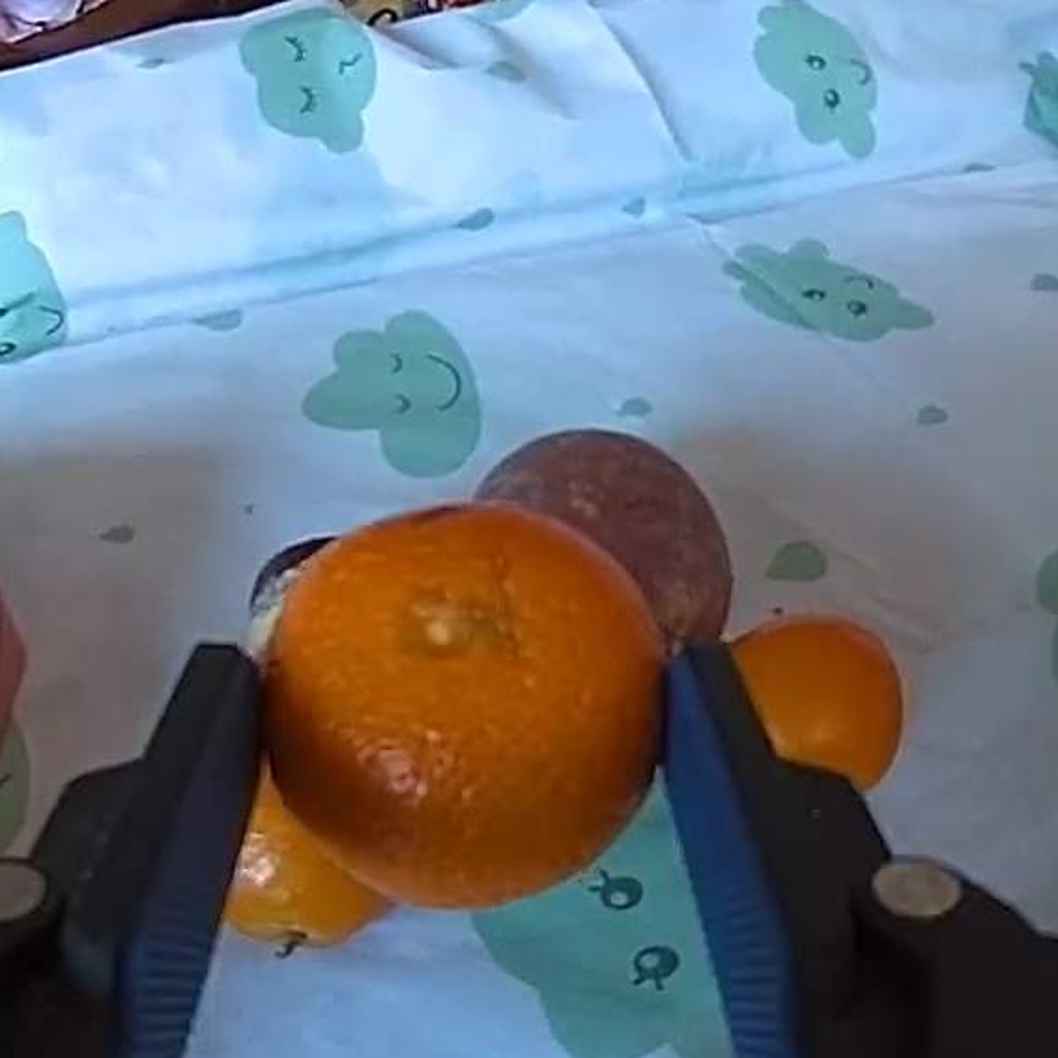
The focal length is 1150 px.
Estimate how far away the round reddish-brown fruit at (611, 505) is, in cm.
19.0
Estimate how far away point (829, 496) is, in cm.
24.3
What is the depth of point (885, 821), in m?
0.17
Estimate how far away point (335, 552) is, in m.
0.12
